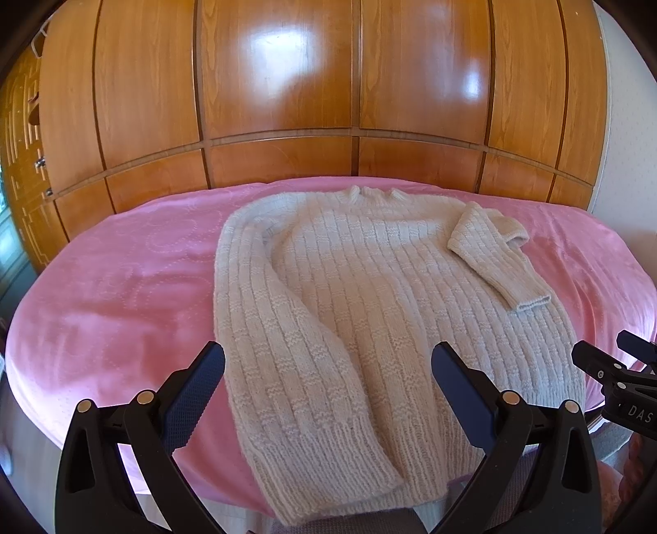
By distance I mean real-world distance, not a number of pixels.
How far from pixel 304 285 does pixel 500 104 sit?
0.75 metres

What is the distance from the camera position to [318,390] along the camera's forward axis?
0.548ft

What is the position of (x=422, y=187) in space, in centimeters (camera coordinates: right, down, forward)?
(24.7, -23.1, 59.6)

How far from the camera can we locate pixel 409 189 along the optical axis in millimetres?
583

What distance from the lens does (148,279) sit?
306mm

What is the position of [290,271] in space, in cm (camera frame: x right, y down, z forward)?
(-4.6, -0.6, 30.7)

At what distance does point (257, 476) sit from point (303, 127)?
2.110 feet

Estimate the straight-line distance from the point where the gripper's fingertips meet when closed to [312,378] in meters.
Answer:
0.06

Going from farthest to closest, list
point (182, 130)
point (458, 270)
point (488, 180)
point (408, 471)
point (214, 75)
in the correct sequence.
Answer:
point (488, 180) > point (182, 130) > point (214, 75) > point (458, 270) > point (408, 471)

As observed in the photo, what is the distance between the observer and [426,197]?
1.564 feet

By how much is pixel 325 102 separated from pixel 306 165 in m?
0.17

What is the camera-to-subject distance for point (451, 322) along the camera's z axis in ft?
0.72

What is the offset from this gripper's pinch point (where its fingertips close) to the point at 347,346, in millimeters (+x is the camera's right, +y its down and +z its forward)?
(17, 26, 85)

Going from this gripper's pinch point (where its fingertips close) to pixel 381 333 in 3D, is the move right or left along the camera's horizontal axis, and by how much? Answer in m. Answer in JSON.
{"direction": "right", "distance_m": 0.045}

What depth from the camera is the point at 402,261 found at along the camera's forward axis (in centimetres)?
30.6

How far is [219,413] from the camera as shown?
0.17 m

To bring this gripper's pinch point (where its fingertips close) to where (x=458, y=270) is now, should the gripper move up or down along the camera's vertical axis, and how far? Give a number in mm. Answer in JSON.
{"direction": "up", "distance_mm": 42}

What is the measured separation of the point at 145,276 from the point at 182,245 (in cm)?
9.1

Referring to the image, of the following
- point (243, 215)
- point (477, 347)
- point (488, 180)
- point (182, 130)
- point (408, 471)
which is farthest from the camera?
point (488, 180)

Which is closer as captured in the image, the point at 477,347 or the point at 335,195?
the point at 477,347

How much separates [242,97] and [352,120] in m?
0.28

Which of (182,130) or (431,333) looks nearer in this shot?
(431,333)

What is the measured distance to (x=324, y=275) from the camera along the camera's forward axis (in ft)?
0.97

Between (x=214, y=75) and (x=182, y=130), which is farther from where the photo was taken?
(x=182, y=130)

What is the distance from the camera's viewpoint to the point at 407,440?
0.14m

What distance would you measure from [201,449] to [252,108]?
2.118ft

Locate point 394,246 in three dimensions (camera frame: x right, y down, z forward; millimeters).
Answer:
(91, -41, 335)
